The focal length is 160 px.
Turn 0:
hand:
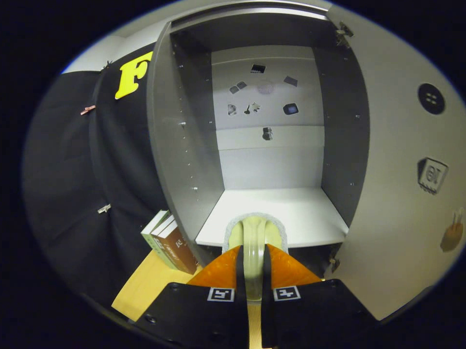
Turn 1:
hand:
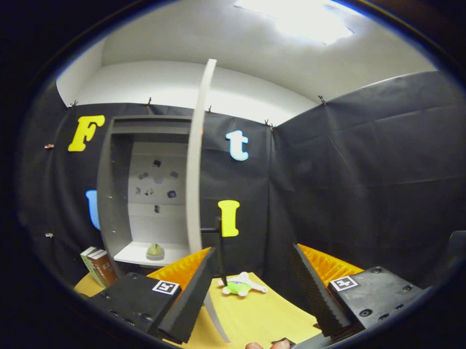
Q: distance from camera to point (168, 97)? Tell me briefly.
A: The camera is 111.5 cm from point (168, 97).
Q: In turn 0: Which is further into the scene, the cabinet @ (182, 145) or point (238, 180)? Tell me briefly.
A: Point (238, 180) is farther.
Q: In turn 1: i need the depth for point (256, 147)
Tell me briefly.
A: Its depth is about 131.2 cm.
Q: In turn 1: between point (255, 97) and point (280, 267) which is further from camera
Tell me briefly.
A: Point (255, 97), I'd say.
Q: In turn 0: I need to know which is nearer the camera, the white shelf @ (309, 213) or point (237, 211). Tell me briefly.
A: Going with the white shelf @ (309, 213).
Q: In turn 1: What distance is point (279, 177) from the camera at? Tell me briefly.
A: That's 120.5 cm.
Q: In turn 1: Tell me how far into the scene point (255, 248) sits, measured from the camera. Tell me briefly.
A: About 114.4 cm from the camera.
